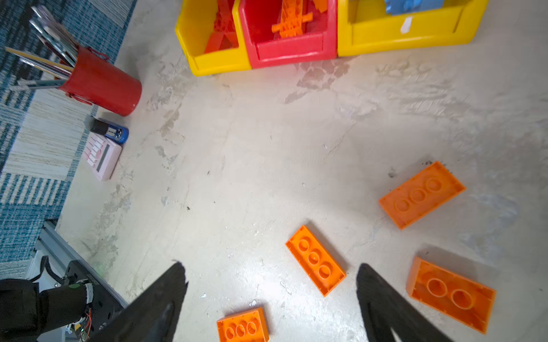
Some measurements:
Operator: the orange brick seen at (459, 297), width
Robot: 0.032 metres, roughly.
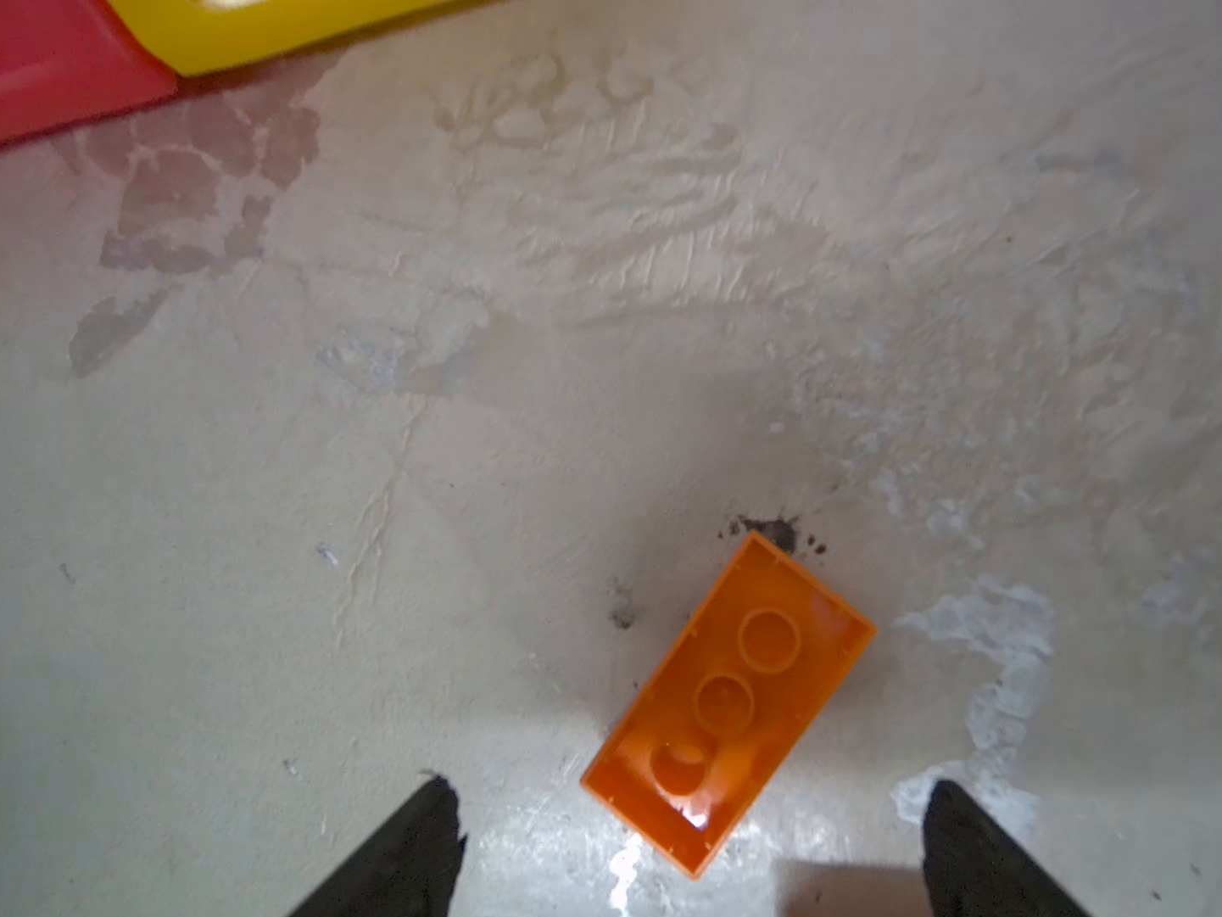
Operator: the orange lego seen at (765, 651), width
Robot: 0.033 metres, roughly.
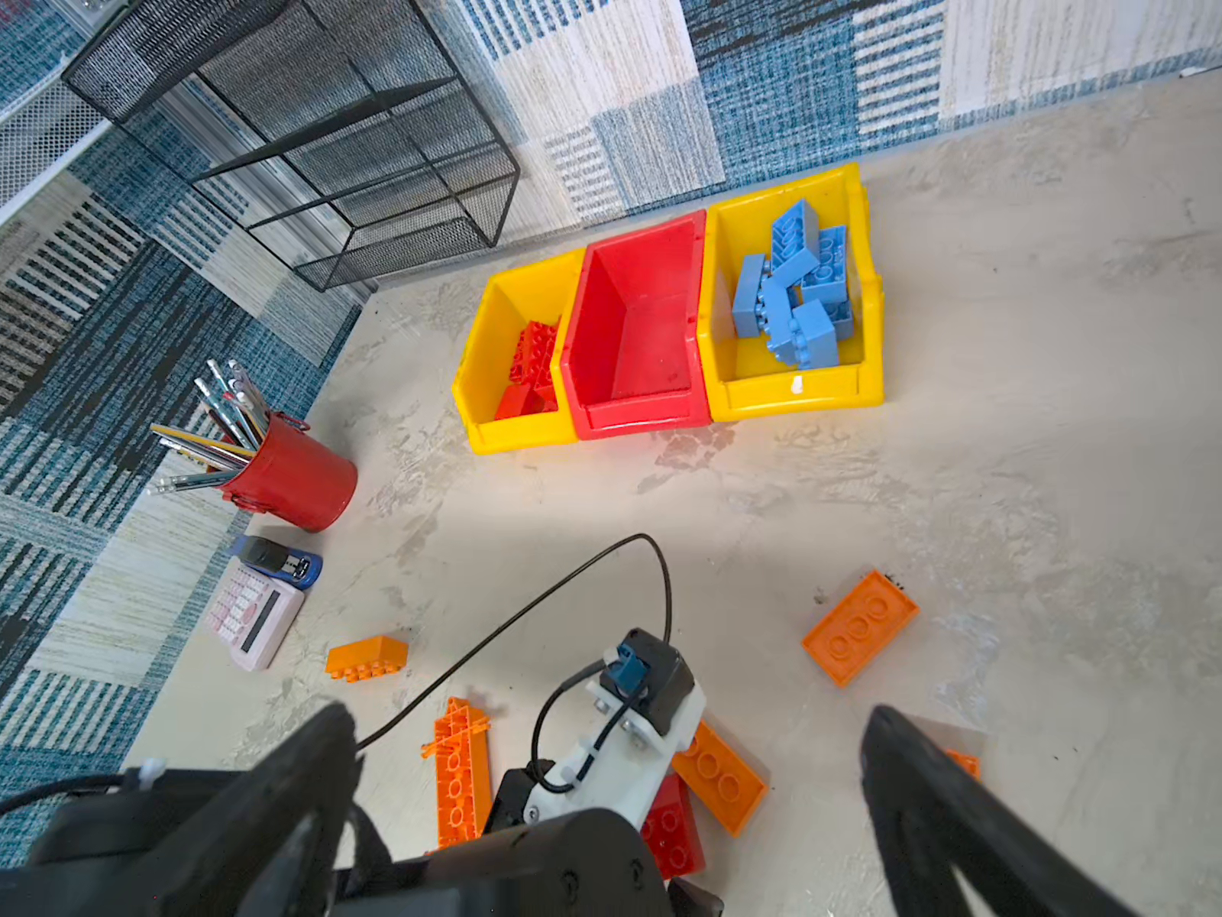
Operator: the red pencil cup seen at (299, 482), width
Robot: 0.109 metres, roughly.
